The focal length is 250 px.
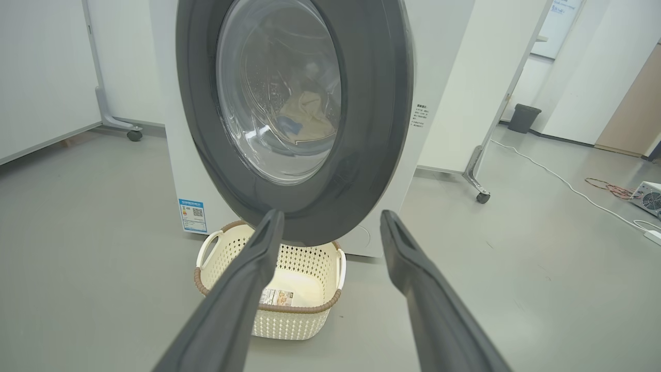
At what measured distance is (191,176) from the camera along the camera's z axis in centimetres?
59.7

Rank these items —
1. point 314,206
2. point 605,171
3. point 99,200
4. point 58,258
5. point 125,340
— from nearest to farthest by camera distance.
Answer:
point 314,206
point 125,340
point 58,258
point 99,200
point 605,171

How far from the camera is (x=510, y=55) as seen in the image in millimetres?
1045

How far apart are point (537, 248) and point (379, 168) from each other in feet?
3.364

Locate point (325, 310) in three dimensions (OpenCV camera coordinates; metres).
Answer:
(-0.006, 0.230, 0.442)

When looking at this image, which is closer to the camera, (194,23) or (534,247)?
(194,23)

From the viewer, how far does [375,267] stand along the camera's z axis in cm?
71.8

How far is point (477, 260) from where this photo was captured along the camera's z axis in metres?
0.821

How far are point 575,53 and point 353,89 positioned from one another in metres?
3.809

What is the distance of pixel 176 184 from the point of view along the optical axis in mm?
610

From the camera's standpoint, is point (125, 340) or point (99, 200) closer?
point (125, 340)

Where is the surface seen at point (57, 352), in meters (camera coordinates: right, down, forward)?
(-0.483, 0.306, 0.413)

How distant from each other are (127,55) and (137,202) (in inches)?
25.40

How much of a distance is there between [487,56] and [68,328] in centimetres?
154.2

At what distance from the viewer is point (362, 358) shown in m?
0.497

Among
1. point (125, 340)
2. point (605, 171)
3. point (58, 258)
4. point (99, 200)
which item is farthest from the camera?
point (605, 171)

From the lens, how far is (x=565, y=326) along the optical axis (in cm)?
63.5

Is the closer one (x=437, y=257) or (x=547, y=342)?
(x=547, y=342)

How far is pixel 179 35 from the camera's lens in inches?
16.12

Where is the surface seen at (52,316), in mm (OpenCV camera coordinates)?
(-545, 268, 464)

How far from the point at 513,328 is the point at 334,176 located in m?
0.657

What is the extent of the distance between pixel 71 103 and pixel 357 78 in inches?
49.52

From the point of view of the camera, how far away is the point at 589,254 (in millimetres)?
946
